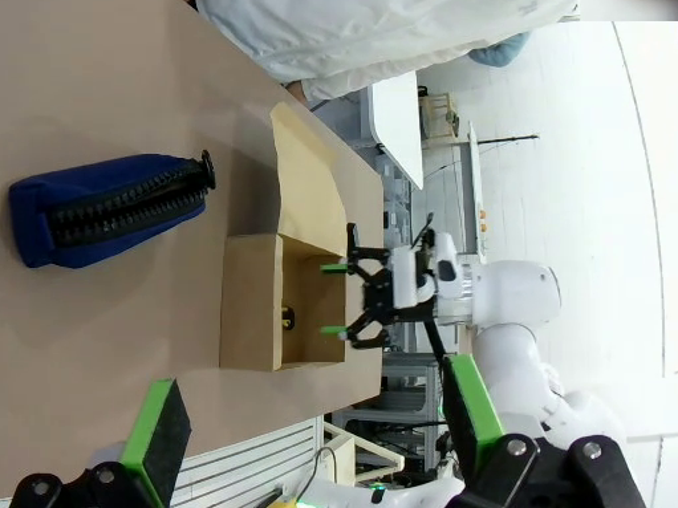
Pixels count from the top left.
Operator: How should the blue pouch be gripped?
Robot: Gently, across its narrow sides.
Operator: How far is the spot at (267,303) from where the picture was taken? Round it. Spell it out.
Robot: Sixty-two centimetres.
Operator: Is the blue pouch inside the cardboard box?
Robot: No, it's outside the box.
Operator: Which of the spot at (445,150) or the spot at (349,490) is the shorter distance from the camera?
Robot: The spot at (349,490).
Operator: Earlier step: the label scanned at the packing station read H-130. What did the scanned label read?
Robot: The scanned label read H-130.
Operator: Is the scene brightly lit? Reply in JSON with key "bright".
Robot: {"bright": true}
